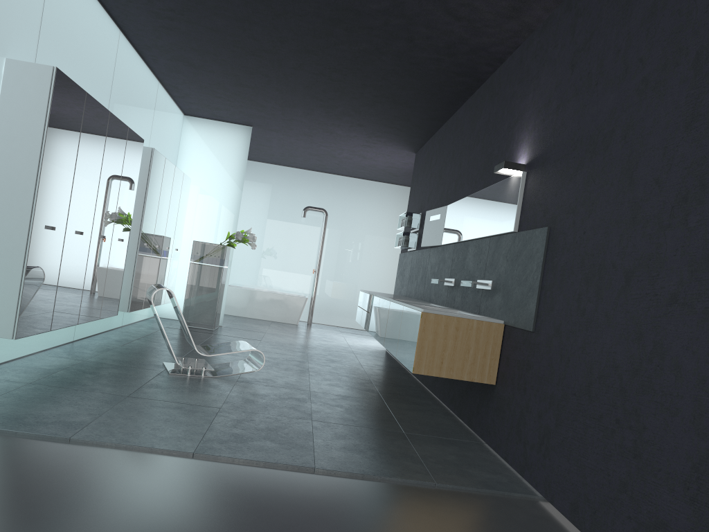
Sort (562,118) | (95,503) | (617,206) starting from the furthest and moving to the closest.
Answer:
(562,118)
(617,206)
(95,503)

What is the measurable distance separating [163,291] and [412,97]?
5.02 meters

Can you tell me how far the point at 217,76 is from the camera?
28.5ft

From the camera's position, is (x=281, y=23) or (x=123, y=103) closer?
(x=281, y=23)

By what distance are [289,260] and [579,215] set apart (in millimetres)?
11623

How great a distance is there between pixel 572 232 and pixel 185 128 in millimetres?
8829

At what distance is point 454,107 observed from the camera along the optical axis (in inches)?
333

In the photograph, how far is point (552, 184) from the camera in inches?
186

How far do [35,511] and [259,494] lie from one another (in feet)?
3.69

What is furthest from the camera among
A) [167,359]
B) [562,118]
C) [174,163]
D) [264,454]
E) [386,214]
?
[386,214]

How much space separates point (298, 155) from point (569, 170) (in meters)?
9.87

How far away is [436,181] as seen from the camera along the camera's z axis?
30.5ft

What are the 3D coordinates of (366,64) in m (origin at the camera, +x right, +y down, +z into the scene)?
(0.14, -2.55, 7.29)

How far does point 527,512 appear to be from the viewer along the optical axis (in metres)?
3.79

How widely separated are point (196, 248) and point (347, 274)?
5.52 metres

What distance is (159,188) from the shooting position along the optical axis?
877 cm

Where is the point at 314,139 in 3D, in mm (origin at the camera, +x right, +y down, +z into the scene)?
(-766, -2688, 11807)

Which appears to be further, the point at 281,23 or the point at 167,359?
the point at 167,359

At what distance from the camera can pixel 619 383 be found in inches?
132

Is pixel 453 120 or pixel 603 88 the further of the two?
pixel 453 120

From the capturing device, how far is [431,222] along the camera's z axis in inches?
344

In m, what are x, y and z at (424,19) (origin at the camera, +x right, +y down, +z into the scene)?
(0.67, -2.47, 5.83)

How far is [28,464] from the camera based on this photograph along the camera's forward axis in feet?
11.0
